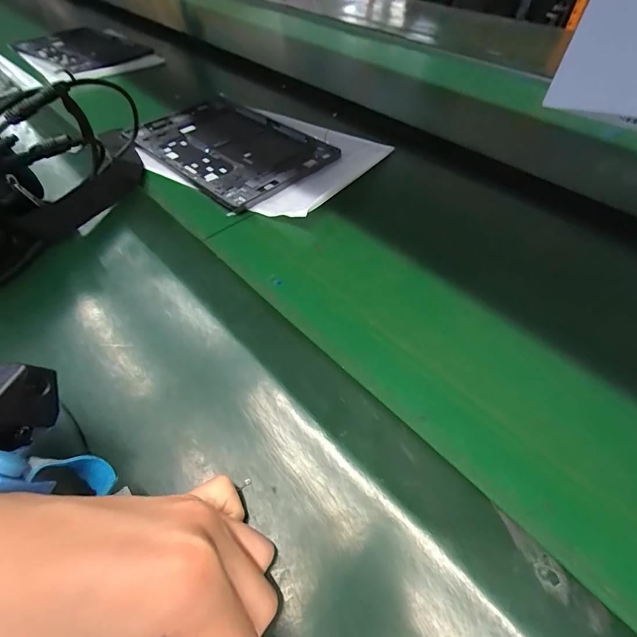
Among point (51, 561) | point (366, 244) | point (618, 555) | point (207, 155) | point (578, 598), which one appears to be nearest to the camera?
point (51, 561)

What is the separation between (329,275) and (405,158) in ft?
0.719

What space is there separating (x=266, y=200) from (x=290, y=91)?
0.238m

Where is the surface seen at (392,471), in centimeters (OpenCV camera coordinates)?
(4.3, 8.9, 21.6)

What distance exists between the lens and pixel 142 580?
0.130m

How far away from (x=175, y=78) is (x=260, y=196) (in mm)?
491

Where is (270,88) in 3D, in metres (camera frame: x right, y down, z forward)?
(-0.069, -0.331, 0.532)

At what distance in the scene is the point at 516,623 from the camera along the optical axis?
176 millimetres

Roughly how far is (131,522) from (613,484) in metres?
0.262

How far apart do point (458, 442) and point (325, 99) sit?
18.62 inches

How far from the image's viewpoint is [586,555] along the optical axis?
0.655ft

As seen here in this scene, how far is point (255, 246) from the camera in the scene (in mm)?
357

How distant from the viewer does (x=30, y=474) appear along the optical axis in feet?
0.557

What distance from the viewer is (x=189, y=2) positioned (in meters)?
1.259

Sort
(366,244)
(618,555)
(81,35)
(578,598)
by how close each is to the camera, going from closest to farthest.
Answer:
(578,598) → (618,555) → (366,244) → (81,35)

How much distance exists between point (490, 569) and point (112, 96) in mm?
717

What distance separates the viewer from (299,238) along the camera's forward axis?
1.216 ft

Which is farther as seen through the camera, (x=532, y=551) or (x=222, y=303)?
(x=222, y=303)

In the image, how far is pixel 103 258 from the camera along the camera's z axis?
352 millimetres

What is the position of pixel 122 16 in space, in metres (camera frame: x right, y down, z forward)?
(-0.476, -0.735, 0.901)

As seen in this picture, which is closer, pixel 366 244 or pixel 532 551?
pixel 532 551

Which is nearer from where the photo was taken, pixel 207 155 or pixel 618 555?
pixel 618 555

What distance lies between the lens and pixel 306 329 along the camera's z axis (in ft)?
0.969
